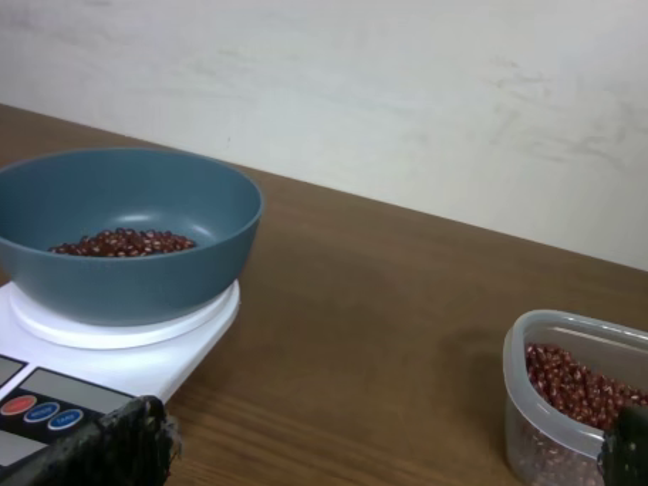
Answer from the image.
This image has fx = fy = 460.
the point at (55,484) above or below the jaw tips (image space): below
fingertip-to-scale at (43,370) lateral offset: left: 21 cm
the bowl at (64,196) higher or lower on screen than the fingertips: higher
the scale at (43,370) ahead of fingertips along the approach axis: 14 cm
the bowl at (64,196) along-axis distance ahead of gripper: 25 cm
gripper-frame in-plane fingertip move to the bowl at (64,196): left: 25 cm; down: 3 cm
